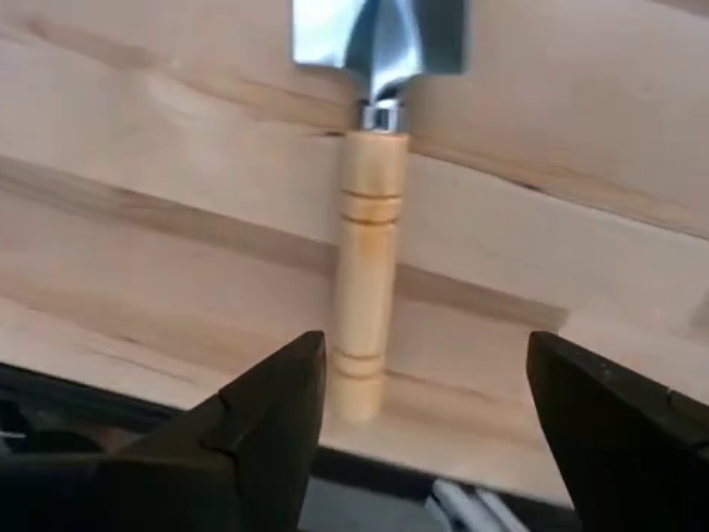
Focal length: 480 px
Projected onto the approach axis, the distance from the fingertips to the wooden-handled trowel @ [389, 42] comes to 4.4 centimeters.
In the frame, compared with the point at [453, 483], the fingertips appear higher.
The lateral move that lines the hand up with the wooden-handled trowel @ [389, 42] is 1.1 centimeters left.
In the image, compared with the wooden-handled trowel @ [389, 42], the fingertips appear lower.
